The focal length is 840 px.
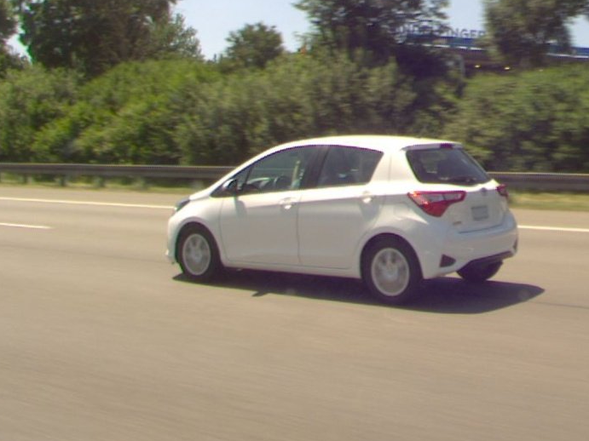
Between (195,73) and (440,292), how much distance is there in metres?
27.2

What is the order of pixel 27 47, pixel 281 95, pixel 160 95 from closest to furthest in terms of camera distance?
pixel 281 95
pixel 160 95
pixel 27 47

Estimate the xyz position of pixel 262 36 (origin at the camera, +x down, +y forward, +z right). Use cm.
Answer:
(-728, 3466, -125)

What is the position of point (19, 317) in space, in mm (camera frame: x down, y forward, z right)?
(754, 7707, -2241)

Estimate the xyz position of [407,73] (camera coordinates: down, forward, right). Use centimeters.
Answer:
(-535, 3129, 426)

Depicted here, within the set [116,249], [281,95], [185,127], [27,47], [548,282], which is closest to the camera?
[548,282]

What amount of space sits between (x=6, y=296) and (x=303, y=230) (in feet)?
9.41

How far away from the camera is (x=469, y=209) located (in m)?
6.99

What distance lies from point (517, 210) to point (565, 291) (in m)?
1.65

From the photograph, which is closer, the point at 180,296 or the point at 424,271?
the point at 424,271

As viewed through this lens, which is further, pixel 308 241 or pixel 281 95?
pixel 281 95

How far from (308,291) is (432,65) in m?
25.1

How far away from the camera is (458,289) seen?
282 inches

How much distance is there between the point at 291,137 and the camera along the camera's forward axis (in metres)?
29.1

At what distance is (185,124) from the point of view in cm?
3247

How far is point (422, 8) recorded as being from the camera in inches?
1204

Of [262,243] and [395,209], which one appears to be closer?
[395,209]

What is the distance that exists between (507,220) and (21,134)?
3548cm

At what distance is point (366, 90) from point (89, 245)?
16.9 m

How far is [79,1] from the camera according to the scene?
43.2 m

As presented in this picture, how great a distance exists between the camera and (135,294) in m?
8.56

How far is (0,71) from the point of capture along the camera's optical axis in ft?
168

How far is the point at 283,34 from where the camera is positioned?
36.6 meters
